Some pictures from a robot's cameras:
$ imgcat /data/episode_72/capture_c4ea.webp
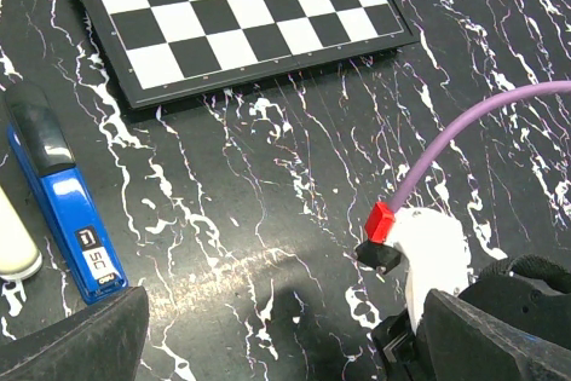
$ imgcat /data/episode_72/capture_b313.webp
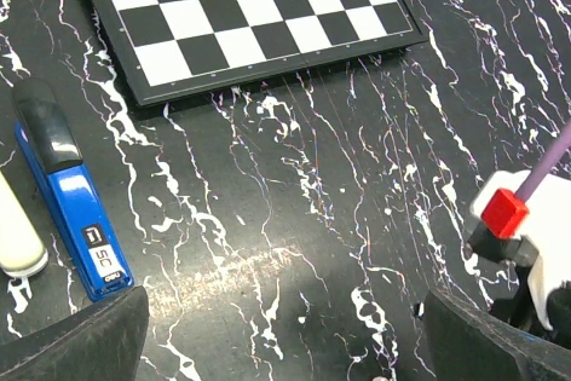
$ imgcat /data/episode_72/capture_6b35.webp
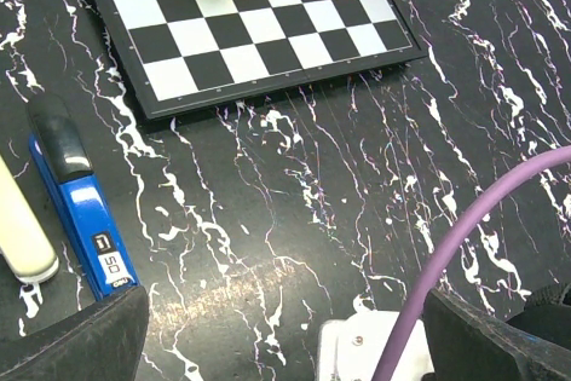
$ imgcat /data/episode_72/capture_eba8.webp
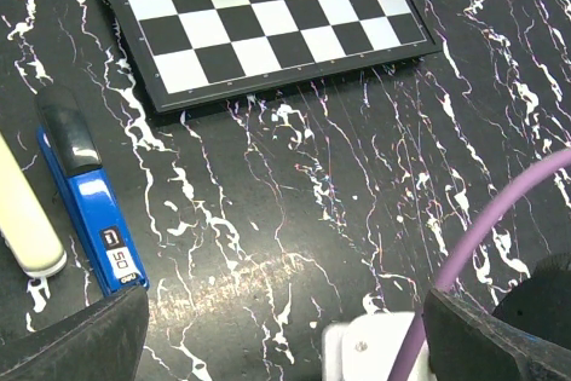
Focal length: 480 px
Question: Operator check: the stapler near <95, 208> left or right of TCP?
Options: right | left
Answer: left

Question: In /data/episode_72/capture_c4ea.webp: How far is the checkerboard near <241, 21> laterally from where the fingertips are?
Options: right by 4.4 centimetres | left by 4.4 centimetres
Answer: left by 4.4 centimetres

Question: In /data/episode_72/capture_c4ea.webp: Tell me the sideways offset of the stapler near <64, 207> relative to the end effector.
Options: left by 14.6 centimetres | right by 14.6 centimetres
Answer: left by 14.6 centimetres

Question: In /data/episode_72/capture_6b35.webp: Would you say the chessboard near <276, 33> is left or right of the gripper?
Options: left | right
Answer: left

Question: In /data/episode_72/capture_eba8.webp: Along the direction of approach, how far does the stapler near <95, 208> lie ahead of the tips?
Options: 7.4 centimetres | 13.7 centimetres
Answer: 13.7 centimetres

